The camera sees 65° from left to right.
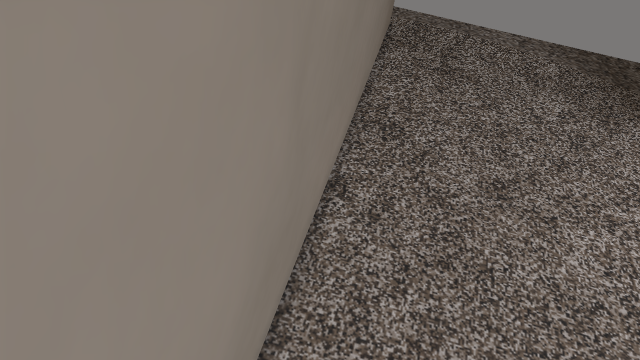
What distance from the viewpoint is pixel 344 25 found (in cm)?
69.3

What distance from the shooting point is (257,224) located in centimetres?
49.1

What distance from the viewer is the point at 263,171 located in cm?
45.5

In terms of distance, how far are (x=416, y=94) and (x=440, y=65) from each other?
0.642 feet

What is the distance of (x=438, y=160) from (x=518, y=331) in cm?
43.1

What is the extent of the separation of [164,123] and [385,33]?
1.424 metres

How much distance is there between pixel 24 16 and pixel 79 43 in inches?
0.99

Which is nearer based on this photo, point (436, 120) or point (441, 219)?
point (441, 219)

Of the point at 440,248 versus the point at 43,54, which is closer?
the point at 43,54

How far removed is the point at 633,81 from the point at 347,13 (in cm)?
126.0

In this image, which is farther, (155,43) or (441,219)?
(441,219)

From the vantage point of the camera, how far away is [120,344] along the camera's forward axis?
0.252 metres

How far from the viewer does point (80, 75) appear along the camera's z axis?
16.4 cm

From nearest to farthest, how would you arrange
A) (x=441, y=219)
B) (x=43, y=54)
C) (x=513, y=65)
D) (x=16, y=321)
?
1. (x=43, y=54)
2. (x=16, y=321)
3. (x=441, y=219)
4. (x=513, y=65)

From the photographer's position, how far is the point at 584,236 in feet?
3.332

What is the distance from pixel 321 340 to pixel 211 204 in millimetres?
505

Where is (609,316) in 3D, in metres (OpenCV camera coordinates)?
(0.507, 0.239, 0.877)

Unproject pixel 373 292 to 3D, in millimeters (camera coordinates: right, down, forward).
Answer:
(91, 192, 854)

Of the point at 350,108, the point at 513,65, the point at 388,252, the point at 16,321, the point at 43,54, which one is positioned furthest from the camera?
the point at 513,65

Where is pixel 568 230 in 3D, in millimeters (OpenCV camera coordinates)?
(508, 103, 1023)

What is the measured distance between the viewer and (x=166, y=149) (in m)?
0.243

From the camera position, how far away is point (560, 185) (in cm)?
112.6

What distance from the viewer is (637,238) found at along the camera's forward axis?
103.0cm
